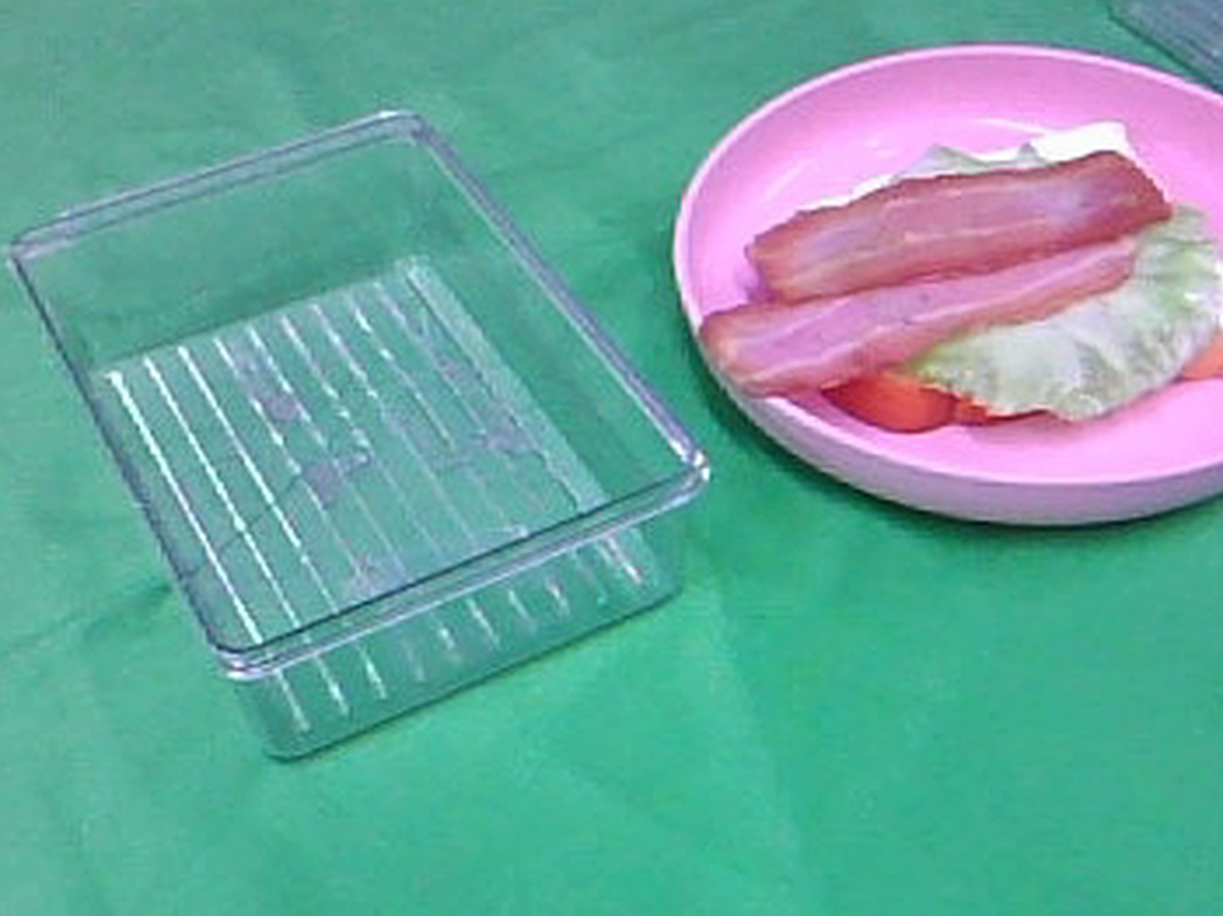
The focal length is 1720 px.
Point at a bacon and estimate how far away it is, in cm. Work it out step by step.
Position in the image: (920, 225)
Endpoints: (749, 257), (1159, 187)
Size in the image = sqrt((1159 - 749)**2 + (257 - 187)**2) = 416 px
Real size ~ 12.7 cm
Distance = focal length * real size / size in the image = 1720 * 12.7 / 416 = 52.5 cm
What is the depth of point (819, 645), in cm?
46.1
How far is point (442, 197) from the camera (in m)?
0.54
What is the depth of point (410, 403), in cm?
52.4
